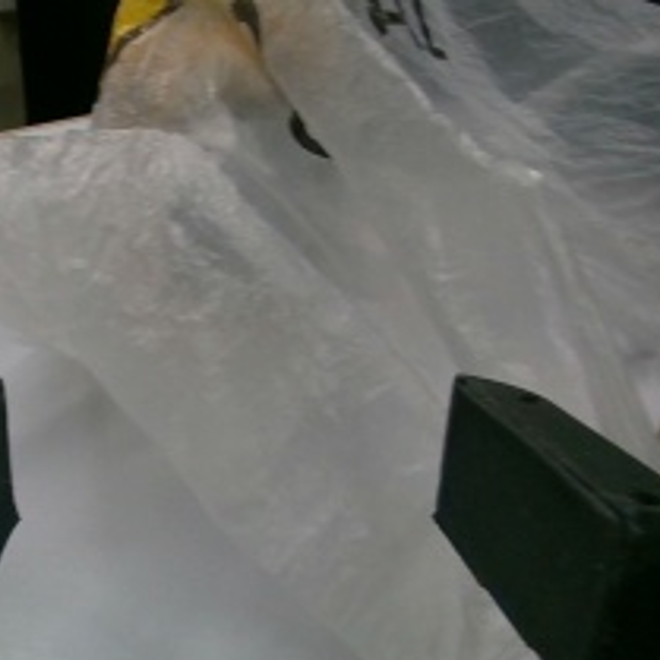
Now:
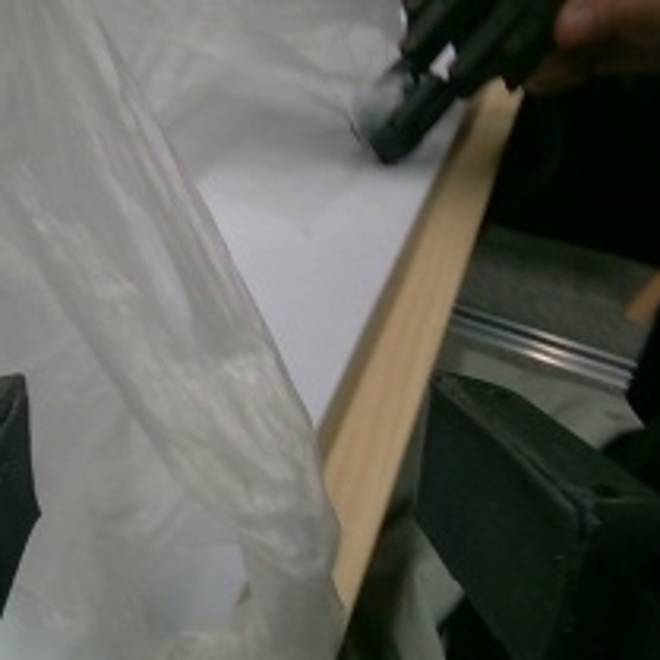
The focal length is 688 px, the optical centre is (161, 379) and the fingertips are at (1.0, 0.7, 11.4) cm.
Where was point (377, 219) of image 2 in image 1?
[646, 373]
